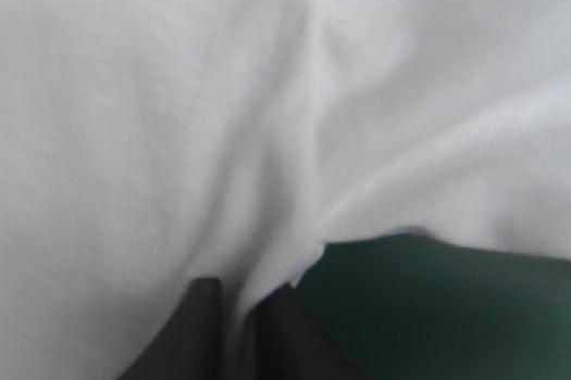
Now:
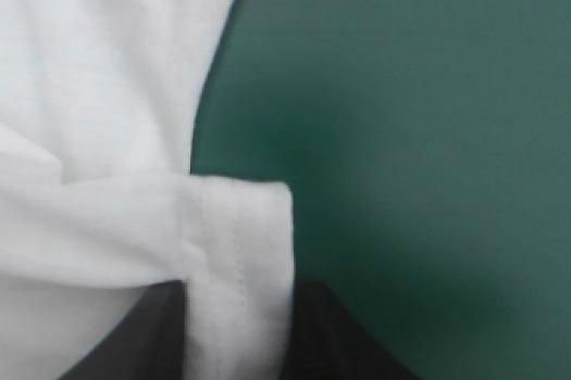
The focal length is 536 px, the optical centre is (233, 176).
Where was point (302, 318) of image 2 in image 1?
on the gripper
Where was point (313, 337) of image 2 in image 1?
on the gripper
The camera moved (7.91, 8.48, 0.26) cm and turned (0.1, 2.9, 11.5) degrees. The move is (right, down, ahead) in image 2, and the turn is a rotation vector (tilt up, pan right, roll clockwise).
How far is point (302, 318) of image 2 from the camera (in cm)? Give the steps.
In image 1: it moves with the camera, so can't triangulate
Depth: about 10.9 cm
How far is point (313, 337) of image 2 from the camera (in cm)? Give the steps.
In image 1: it moves with the camera, so can't triangulate
Depth: about 9.9 cm
